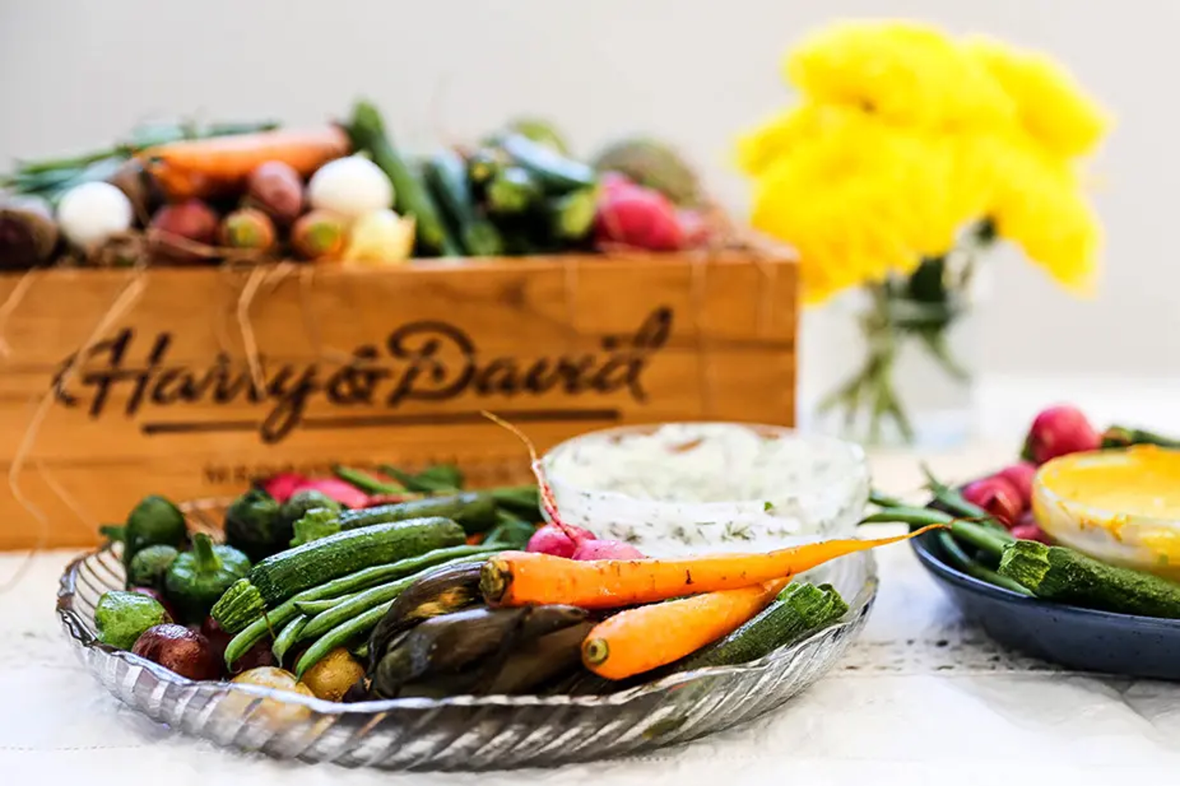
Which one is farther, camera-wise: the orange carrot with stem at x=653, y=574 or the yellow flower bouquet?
The yellow flower bouquet
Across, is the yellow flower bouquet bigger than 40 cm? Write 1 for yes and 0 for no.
0
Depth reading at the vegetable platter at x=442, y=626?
69 cm
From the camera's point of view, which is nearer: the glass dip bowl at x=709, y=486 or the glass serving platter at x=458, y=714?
The glass serving platter
